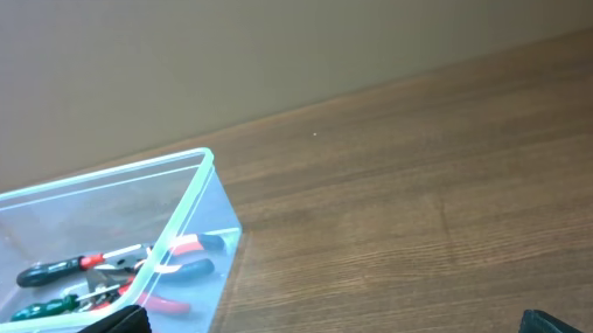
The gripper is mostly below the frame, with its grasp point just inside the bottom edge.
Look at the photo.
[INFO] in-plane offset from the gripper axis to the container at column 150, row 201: 19.8 centimetres to the left, 10.7 centimetres down
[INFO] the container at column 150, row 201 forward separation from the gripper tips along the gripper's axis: 28.4 centimetres
